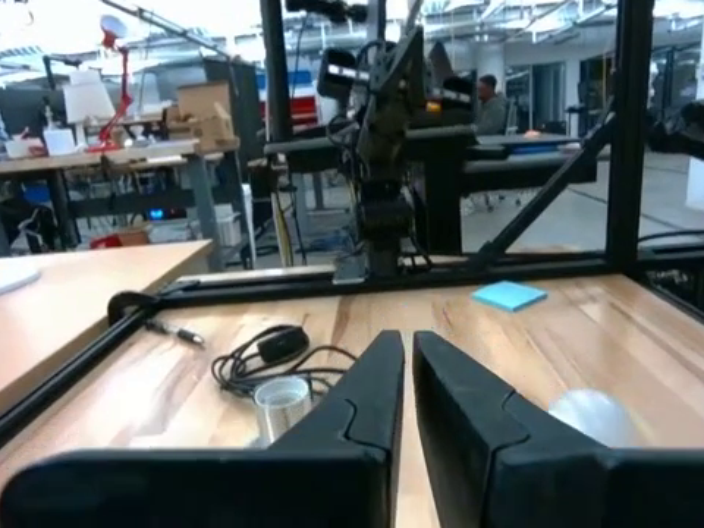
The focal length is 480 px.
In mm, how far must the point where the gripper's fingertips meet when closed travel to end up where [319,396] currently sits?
368

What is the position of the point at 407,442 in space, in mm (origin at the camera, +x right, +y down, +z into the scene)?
(45, 146, 386)

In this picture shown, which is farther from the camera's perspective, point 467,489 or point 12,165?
point 12,165

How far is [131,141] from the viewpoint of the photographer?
258.3 centimetres

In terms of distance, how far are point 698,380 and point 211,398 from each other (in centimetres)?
46.5

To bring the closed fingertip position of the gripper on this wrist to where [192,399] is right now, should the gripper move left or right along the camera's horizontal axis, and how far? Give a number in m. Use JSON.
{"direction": "left", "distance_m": 0.174}

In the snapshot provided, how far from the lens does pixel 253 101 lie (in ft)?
11.062

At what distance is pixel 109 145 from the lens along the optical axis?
2485 mm

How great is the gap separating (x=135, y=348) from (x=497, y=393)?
24.88 inches

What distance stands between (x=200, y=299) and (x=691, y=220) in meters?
3.990

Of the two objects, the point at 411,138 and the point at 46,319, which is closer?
the point at 46,319

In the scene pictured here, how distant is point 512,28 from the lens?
4651 millimetres

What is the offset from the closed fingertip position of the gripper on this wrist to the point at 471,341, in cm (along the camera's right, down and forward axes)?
(12.6, 6.9, 43.8)

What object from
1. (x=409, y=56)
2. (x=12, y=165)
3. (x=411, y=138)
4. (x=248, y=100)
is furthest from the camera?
(x=248, y=100)

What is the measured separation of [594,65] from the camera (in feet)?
14.976

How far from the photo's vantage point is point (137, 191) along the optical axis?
3.127 metres

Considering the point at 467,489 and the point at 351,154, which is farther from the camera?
the point at 351,154

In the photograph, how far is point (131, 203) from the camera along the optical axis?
306.0 centimetres

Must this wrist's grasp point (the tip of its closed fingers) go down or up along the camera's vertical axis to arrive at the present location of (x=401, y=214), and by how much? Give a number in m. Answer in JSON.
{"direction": "up", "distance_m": 0.093}

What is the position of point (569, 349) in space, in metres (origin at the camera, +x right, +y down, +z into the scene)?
(0.236, 0.093, 0.504)

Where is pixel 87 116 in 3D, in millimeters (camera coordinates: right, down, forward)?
(-1429, -797, 2595)

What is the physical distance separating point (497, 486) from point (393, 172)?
650 mm

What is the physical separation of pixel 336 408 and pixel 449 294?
2.117ft

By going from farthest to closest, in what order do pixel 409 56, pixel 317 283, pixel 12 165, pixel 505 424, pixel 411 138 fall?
pixel 12 165 > pixel 411 138 > pixel 317 283 > pixel 409 56 > pixel 505 424

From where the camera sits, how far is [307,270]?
2.769ft

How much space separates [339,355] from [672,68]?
4898mm

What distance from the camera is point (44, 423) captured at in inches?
18.47
